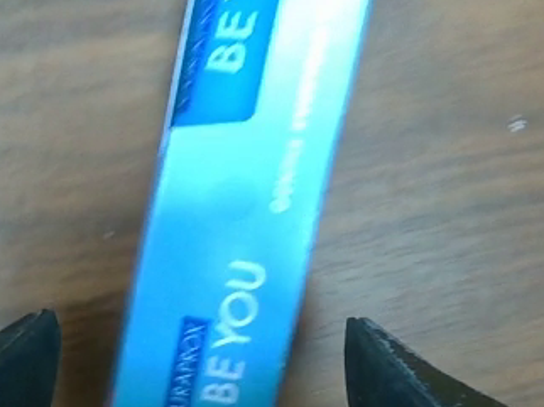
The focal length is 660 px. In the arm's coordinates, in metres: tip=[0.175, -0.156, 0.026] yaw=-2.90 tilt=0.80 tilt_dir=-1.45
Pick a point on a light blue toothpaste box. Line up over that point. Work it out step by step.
Light blue toothpaste box: pixel (233, 205)
Where the gripper would land: (199, 335)
Offset right in the image ≈ 0.004 m
Offset up in the image ≈ 0.030 m
Image right, in the arm's axes = (cos(yaw), sin(yaw)) = (cos(-2.90), sin(-2.90)) = (-0.971, -0.239)
Image up, in the arm's axes = (-sin(yaw), cos(yaw)) = (0.239, -0.971)
Move = offset right × image right + offset up × image up = 0.004 × (-0.971, -0.239) + 0.030 × (0.239, -0.971) = (0.003, -0.030) m
Target = tip + move = (0.175, -0.156) + (0.003, -0.030) = (0.178, -0.186) m
Length of the move = √(0.003² + (-0.030)²) = 0.030 m
Lined up before moving (within 0.02 m)? 0.030 ≥ 0.02, so no
